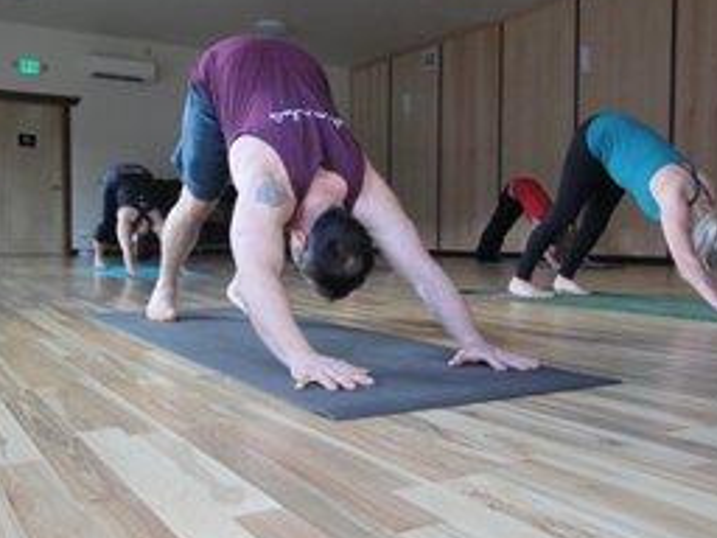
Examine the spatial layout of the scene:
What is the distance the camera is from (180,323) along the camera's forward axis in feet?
7.98

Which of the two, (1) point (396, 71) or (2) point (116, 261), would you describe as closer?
(2) point (116, 261)

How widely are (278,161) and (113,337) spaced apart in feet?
2.75

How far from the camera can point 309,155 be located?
1710mm

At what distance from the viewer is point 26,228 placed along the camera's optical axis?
8.72 m

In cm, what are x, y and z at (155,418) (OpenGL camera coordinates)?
(-33, -24, -127)

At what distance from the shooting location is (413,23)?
8.57 meters

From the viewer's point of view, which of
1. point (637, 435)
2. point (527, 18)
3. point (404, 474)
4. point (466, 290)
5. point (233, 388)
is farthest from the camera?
point (527, 18)

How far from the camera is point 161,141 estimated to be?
9281 mm

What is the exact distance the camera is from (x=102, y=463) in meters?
1.02

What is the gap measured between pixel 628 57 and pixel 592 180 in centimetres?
418

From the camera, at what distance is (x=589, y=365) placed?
1.79 metres

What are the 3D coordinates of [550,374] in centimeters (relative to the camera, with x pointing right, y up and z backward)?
(39, -21, -160)

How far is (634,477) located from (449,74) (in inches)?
334

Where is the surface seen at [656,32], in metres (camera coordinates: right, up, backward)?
(2.58, 2.06, -6.75)

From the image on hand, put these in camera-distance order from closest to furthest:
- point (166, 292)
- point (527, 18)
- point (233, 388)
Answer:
point (233, 388) → point (166, 292) → point (527, 18)

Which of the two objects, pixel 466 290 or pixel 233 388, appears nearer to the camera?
pixel 233 388

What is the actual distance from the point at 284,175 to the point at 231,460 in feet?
2.54

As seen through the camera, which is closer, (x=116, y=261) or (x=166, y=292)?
(x=166, y=292)

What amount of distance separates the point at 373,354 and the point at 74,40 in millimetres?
8236

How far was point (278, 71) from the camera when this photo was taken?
2.04m

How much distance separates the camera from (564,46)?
759 cm

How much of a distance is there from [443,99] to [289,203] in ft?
25.7
